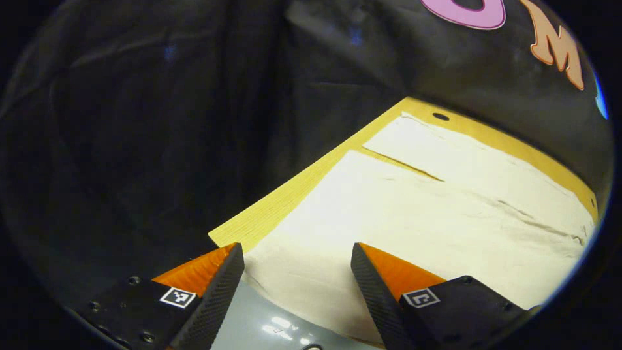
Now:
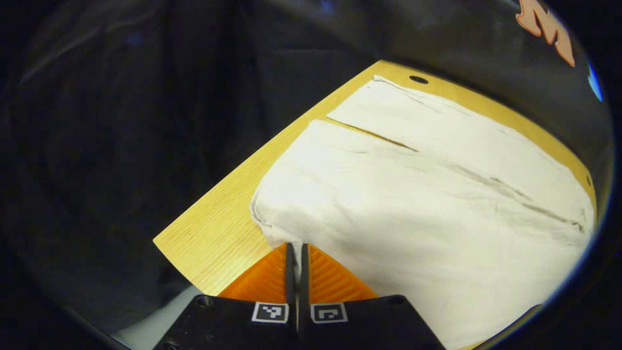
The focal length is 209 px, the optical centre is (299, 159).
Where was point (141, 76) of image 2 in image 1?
[187, 87]
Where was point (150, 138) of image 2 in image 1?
[185, 149]
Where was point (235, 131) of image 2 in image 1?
[266, 156]
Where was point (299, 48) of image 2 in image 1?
[334, 82]
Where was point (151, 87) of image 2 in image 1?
[194, 100]
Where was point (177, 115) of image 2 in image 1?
[215, 132]
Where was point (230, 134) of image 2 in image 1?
[261, 158]
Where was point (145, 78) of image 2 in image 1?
[190, 90]
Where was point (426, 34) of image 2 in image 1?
[451, 71]
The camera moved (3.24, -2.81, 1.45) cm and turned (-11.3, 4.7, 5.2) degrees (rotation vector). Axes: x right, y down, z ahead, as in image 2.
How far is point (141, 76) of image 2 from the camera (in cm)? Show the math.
Same point in image 1: (187, 87)
Lens distortion: too large to triangulate
Depth ~ 29.7 cm
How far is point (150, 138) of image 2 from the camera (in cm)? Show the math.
Same point in image 1: (185, 149)
Lens distortion: too large to triangulate
Depth ~ 37.7 cm
